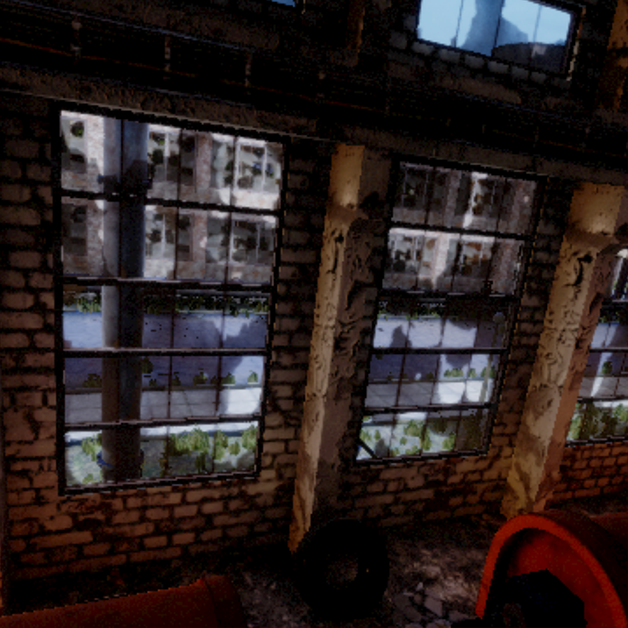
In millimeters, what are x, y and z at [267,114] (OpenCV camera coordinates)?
(-515, -2244, 6536)

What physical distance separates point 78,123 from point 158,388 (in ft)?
76.0

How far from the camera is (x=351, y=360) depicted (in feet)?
26.1

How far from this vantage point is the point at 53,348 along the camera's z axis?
7316 millimetres

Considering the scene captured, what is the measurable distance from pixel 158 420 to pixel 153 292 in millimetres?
17442

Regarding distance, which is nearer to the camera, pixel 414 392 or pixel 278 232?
pixel 278 232

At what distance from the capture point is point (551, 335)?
991 centimetres

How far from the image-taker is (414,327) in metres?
27.6

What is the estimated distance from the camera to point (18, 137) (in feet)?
21.7

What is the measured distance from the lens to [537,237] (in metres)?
9.56

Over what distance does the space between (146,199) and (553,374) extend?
24.1ft

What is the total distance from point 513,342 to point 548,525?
12.7 feet

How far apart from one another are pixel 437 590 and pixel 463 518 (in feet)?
7.46

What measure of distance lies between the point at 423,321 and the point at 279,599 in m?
21.6

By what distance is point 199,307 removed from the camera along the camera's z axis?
85.8 ft

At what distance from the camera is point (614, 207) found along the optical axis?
8.78m

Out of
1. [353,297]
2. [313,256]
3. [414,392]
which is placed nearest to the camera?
[353,297]

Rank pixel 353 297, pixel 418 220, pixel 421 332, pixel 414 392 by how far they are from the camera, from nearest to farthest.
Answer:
1. pixel 353 297
2. pixel 414 392
3. pixel 421 332
4. pixel 418 220

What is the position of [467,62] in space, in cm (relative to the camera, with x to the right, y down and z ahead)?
(225, -364, 829)

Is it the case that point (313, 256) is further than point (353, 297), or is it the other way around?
point (313, 256)

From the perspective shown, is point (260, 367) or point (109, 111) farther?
point (260, 367)

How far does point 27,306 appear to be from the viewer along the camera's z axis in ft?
23.3

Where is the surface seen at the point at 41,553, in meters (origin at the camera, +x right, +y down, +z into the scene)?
(-3.85, 3.41, 7.94)
